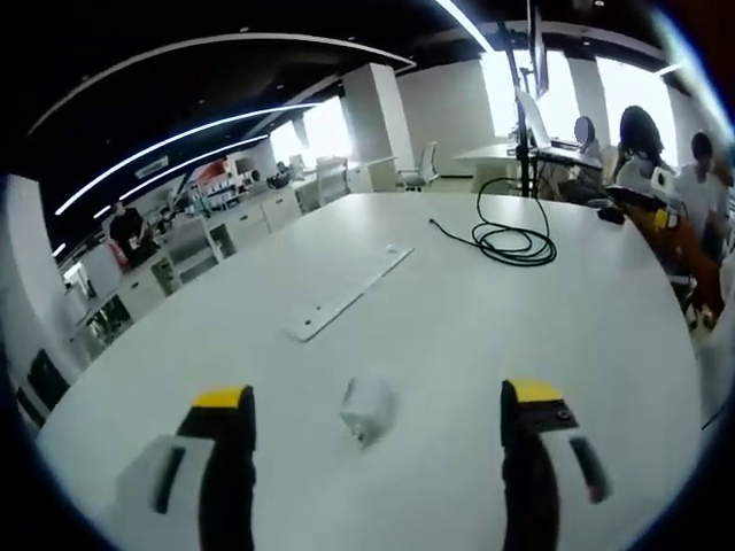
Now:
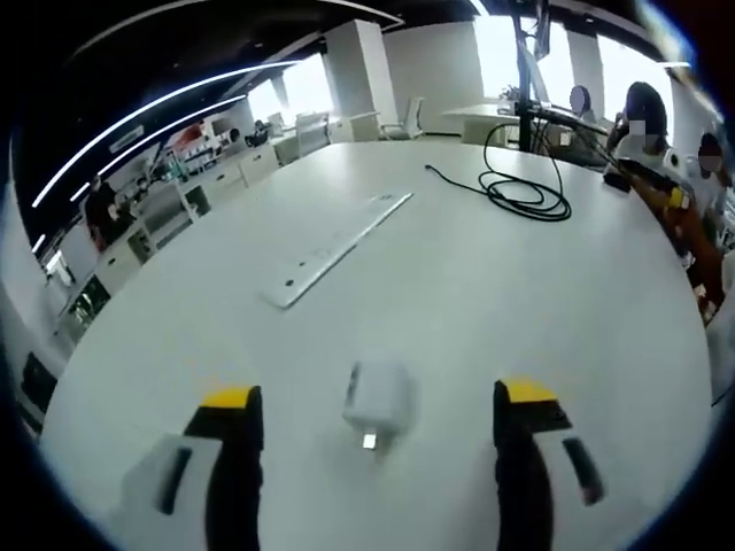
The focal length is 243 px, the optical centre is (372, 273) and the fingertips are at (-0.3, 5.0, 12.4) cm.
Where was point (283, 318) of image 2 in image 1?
[300, 350]
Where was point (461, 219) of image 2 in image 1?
[455, 270]
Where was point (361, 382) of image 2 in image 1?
[354, 390]
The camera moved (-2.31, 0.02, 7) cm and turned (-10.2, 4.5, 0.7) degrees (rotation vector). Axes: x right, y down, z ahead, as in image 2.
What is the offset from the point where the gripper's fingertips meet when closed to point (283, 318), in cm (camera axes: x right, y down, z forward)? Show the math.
Match in image 1: (300, 350)
Lens distortion: too large to triangulate
Depth by eye ≈ 23.9 cm
Right of the camera ≈ -9.3 cm
Down from the camera ≈ 4.7 cm
From the fingertips = (right, down, depth) - fingertips = (-9.3, 4.7, 23.9) - (-0.3, 5.0, 12.4) = (-9.0, -0.3, 11.5) cm
Would closing now pinch that exact spot? no
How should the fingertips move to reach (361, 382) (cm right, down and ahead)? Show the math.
Match in image 1: (354, 390)
Lens distortion: too large to triangulate
Depth by eye ≈ 13.7 cm
Right of the camera ≈ -0.7 cm
Down from the camera ≈ 6.6 cm
From the fingertips = (right, down, depth) - fingertips = (-0.7, 6.6, 13.7) - (-0.3, 5.0, 12.4) = (-0.4, 1.6, 1.3) cm
Would closing now pinch that exact spot? maybe
